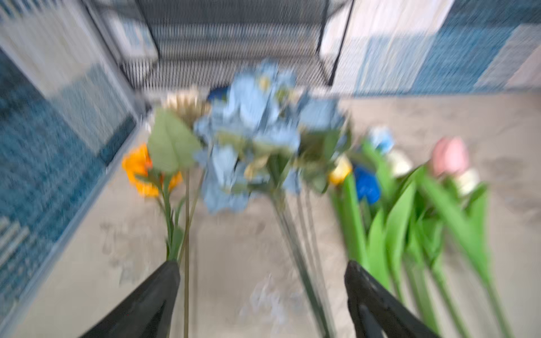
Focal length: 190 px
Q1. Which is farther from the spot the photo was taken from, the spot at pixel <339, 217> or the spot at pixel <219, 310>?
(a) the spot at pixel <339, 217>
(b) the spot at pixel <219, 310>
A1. a

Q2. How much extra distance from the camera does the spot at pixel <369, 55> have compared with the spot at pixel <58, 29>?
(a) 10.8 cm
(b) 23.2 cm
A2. a

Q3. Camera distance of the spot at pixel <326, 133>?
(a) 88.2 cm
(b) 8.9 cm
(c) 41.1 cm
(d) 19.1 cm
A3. d

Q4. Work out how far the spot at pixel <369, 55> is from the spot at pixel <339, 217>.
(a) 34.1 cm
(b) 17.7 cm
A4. a

